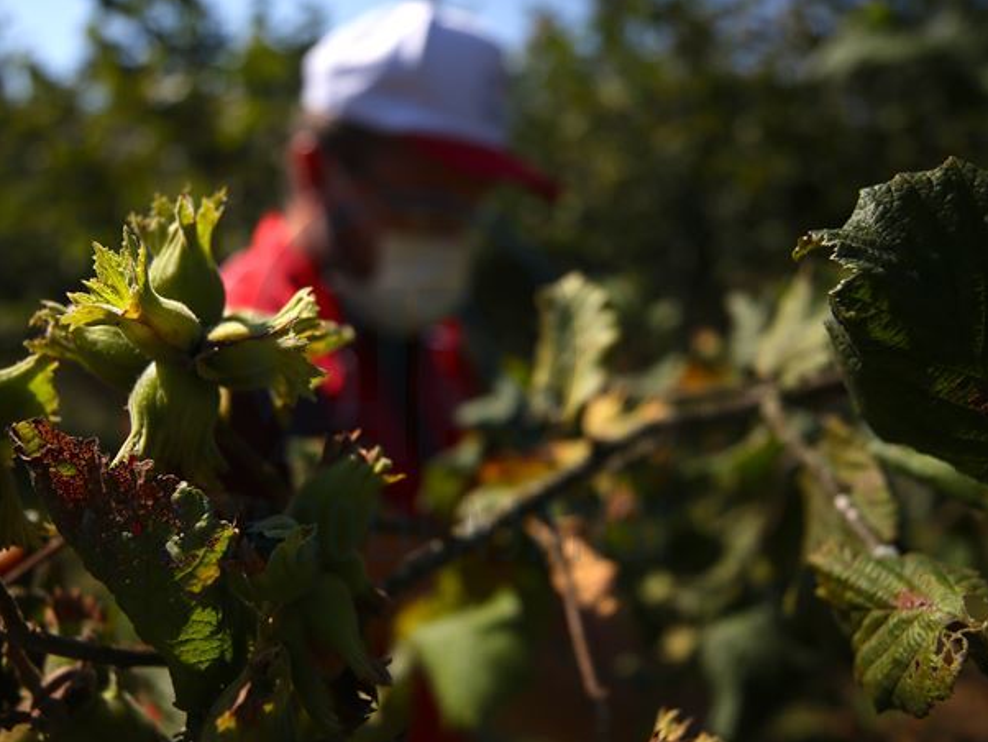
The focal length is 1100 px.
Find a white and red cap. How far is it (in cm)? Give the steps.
Location: (422, 86)
Edges: (324, 36), (557, 187)
Apparent span = √((557 - 324)² + (187 - 36)²) = 278 px
Real span ≈ 22.0 cm
Distance = focal length × real span / apparent span = 1100 × 22.0 / 278 = 87.1 cm
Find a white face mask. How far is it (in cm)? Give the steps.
Location: (411, 281)
Edges: (347, 312), (473, 251)
Apparent span = √((473 - 347)² + (312 - 251)²) = 140 px
Real span ≈ 11.3 cm
Distance = focal length × real span / apparent span = 1100 × 11.3 / 140 = 88.8 cm
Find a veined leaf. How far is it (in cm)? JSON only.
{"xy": [975, 329], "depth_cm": 27.1}
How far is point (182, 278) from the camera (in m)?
0.28
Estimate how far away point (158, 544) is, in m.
0.25
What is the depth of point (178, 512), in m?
0.25
